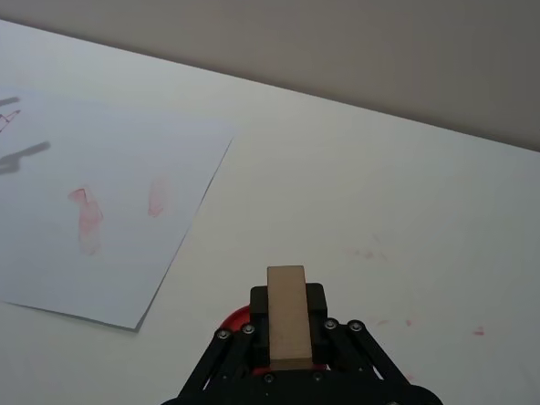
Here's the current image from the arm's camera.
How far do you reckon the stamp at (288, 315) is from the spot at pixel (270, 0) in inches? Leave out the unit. 12.1
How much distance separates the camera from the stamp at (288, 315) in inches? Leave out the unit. 5.8
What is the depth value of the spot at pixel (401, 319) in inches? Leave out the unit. 9.2
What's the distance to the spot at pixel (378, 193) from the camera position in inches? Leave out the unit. 11.7
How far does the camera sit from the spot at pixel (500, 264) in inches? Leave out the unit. 10.3
